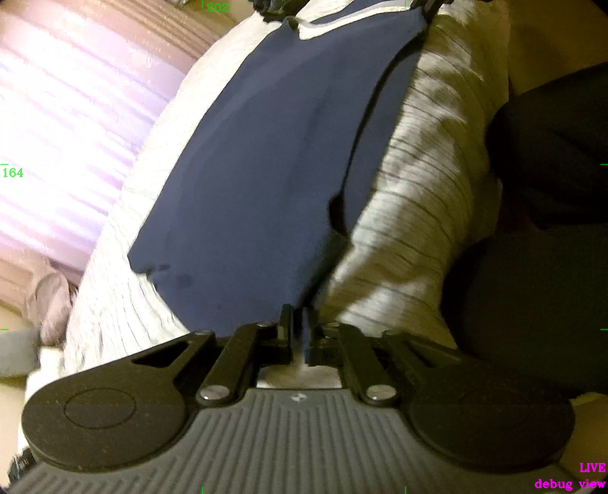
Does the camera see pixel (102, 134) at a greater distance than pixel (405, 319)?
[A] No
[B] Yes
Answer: [B] Yes
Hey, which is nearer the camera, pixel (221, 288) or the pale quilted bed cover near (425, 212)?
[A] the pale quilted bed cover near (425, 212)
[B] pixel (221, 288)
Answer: [A] the pale quilted bed cover near (425, 212)
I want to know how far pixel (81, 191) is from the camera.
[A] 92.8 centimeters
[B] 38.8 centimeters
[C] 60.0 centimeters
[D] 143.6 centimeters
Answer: [D] 143.6 centimeters
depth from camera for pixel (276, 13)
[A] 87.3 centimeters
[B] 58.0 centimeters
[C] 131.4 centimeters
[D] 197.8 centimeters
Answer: [B] 58.0 centimeters
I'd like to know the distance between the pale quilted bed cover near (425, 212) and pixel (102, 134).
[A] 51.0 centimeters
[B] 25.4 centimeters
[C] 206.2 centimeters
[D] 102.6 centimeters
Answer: [C] 206.2 centimeters
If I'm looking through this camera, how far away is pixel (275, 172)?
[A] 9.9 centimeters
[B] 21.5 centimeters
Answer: [B] 21.5 centimeters
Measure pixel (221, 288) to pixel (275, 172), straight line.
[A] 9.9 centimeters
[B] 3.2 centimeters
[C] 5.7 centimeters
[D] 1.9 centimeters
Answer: [A] 9.9 centimeters
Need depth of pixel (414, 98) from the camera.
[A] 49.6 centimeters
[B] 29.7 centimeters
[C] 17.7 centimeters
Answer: [C] 17.7 centimeters
